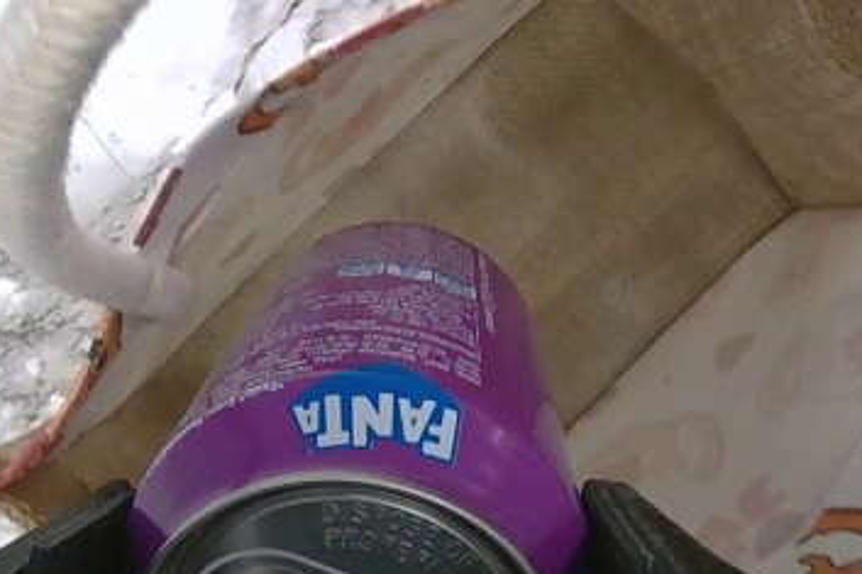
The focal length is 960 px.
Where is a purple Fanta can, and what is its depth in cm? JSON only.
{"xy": [360, 523], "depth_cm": 11.2}
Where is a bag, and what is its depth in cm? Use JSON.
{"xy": [750, 189], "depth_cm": 33.2}
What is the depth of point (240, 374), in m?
0.131
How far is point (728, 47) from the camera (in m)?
0.246
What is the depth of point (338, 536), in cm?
11.3
